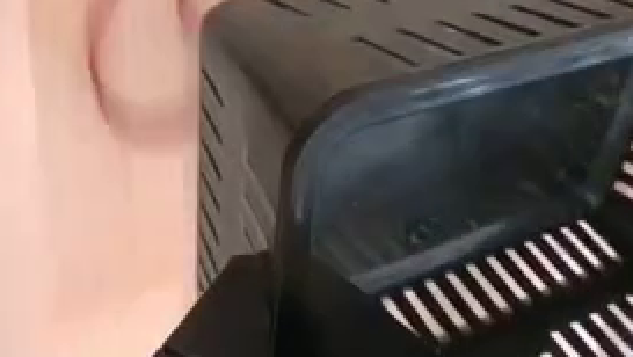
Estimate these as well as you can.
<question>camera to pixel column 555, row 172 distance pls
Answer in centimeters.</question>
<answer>around 22.1 cm</answer>
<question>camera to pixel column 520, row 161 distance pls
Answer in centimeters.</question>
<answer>around 21.1 cm</answer>
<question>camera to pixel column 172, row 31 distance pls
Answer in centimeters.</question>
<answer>around 23.2 cm</answer>
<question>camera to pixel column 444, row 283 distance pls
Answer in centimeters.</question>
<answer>around 21.1 cm</answer>
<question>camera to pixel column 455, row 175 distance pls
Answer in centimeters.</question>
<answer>around 20.0 cm</answer>
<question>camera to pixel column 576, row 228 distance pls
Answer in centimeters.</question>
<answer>around 23.3 cm</answer>
